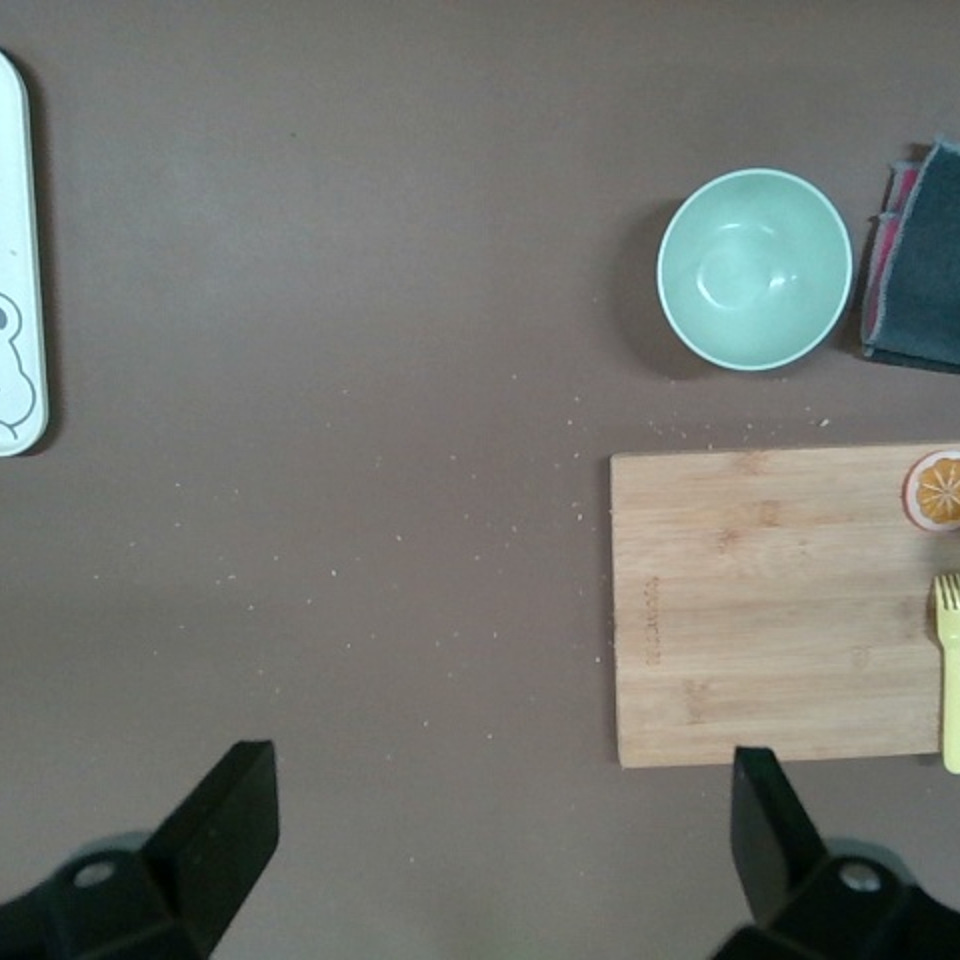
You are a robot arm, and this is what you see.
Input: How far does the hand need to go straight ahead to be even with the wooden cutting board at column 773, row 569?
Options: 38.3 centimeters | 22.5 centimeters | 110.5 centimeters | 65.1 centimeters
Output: 38.3 centimeters
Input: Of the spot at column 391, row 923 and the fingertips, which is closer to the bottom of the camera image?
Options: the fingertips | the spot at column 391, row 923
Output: the spot at column 391, row 923
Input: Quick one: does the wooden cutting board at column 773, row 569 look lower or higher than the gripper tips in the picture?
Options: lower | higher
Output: higher
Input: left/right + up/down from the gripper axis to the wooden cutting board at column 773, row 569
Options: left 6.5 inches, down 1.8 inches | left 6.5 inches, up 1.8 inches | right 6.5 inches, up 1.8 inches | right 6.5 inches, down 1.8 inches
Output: right 6.5 inches, down 1.8 inches
